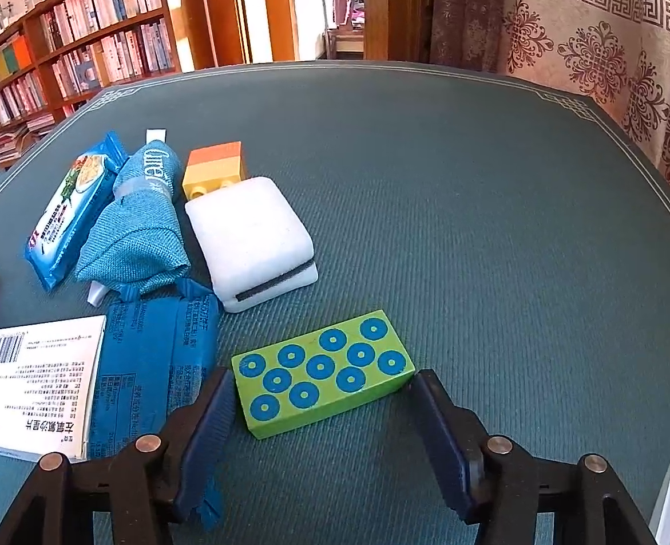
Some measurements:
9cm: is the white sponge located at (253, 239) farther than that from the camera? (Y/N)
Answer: Y
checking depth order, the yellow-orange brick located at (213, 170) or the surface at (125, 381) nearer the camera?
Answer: the surface at (125, 381)
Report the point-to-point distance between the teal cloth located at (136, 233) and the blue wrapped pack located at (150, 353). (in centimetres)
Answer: 5.5cm
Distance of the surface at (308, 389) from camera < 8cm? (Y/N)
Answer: N
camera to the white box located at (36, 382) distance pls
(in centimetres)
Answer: 10.3cm
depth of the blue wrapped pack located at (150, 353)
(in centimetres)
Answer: 11.4cm
